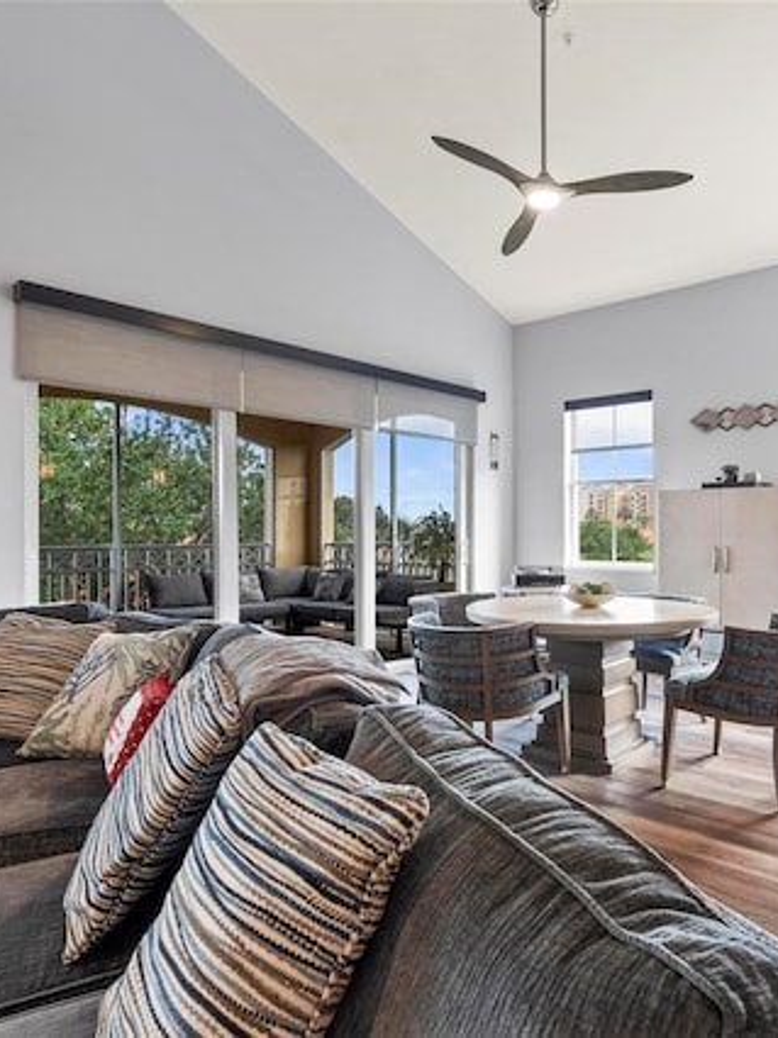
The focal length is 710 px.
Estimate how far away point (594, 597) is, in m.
3.693
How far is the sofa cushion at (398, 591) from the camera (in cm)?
562.3
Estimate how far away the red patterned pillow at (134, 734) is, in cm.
182.7
